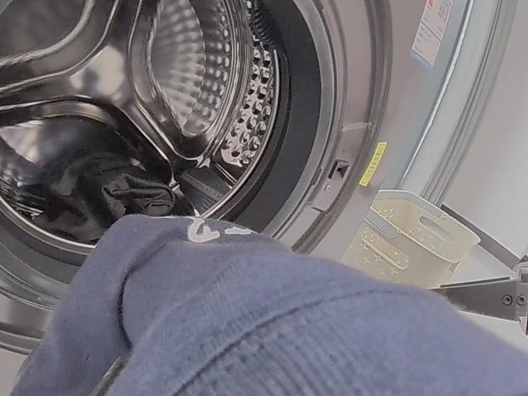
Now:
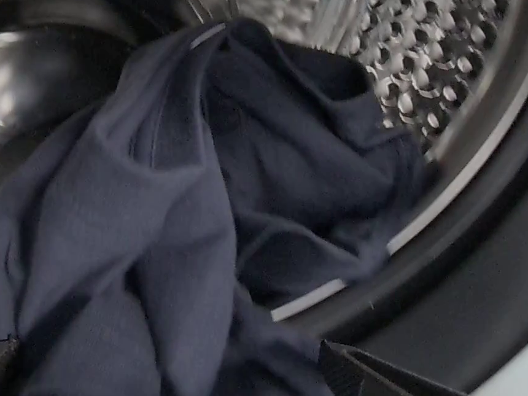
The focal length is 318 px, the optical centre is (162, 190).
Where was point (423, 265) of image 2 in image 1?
[217, 210]
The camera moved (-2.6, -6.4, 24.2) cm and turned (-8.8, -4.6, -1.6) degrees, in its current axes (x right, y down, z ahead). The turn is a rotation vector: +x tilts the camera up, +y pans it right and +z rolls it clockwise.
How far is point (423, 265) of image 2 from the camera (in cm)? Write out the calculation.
Match in image 1: (217, 210)
Lens distortion: too large to triangulate
Estimated depth: about 11.7 cm
